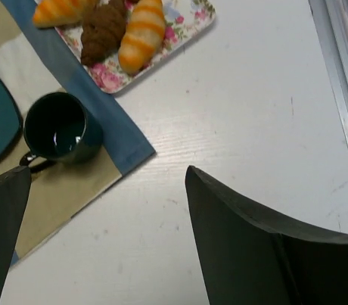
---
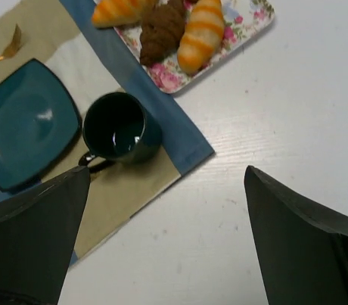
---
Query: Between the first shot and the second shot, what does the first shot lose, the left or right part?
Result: left
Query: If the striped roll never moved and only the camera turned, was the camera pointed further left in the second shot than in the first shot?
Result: yes
